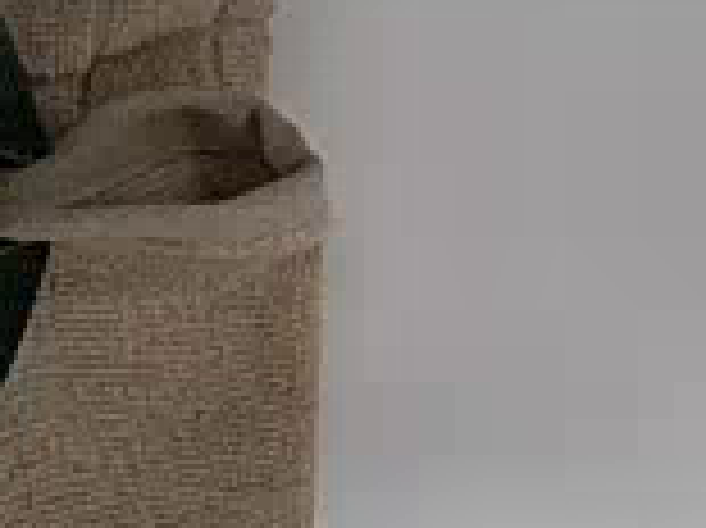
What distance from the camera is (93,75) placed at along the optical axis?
0.718 ft

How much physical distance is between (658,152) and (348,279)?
125 millimetres

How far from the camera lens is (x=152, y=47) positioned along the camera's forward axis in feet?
0.734

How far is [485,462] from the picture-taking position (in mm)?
319

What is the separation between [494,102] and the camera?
29.7cm

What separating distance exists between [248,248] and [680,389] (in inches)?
8.29

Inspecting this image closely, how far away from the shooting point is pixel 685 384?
0.360m

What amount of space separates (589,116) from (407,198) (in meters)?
0.073

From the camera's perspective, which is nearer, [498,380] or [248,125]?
[248,125]

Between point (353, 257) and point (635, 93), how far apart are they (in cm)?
11.7

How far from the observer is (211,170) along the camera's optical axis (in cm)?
22.7

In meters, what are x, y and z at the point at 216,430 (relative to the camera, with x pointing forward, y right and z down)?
(0.240, -0.032, 0.039)

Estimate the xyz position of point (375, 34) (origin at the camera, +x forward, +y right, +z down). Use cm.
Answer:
(27.3, 0.7, -6.5)

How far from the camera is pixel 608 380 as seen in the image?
340 mm

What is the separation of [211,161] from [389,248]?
77 mm

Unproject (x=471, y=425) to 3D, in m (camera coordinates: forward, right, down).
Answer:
(0.314, 0.037, 0.050)

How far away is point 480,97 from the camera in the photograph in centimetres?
29.4

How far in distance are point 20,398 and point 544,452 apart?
0.182m

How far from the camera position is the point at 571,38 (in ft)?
1.009

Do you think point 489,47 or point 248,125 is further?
point 489,47
